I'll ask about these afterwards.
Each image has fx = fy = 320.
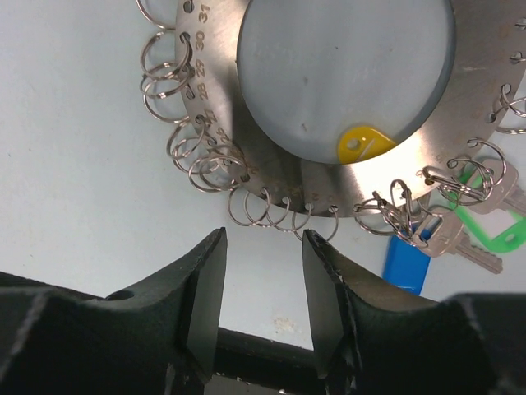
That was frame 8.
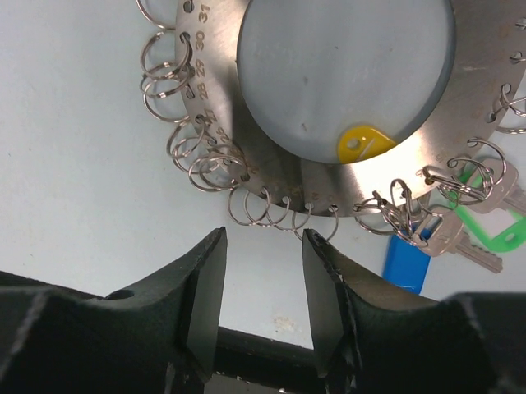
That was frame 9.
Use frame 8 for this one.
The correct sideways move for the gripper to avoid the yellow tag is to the left.
